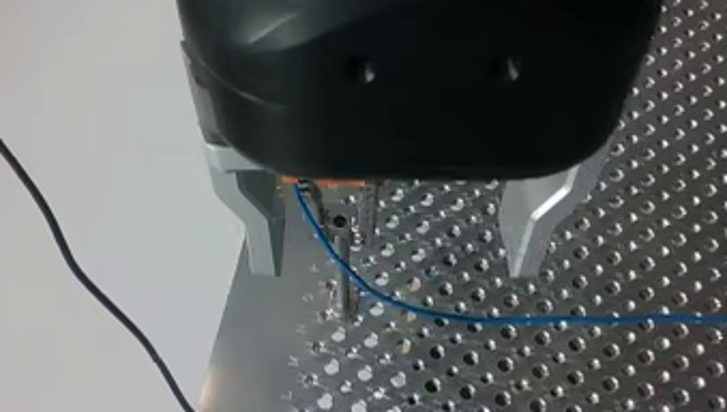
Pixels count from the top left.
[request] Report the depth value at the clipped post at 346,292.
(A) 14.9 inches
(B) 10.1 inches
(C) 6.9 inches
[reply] (A)
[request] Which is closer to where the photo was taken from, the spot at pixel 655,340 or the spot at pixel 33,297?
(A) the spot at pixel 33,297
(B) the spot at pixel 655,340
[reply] (B)
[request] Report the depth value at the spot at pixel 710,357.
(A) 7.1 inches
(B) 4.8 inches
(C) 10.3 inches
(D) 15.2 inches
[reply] (D)
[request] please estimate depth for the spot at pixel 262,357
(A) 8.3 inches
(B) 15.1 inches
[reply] (B)
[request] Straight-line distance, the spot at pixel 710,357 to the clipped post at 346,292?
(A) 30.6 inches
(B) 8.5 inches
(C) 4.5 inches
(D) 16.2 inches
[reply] (B)
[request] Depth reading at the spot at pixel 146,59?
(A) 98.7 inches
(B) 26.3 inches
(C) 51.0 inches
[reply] (C)
